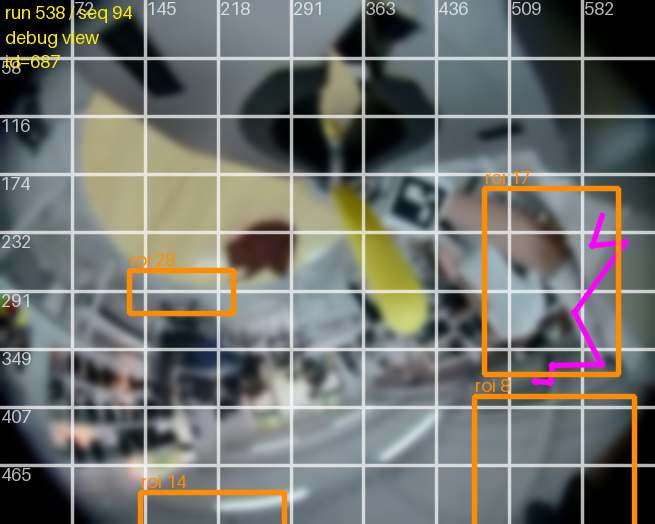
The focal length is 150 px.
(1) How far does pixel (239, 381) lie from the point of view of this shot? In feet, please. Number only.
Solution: 7.3
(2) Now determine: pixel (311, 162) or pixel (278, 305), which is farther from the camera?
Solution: pixel (278, 305)
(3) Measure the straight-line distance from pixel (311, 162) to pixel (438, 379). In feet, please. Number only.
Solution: 14.1
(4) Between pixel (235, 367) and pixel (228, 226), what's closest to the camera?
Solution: pixel (228, 226)
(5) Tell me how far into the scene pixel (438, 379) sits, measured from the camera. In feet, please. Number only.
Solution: 8.2
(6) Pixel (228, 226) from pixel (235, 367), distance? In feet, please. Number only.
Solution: 8.8
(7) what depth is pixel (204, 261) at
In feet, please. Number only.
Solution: 1.0
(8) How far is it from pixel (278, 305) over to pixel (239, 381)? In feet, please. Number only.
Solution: 6.1
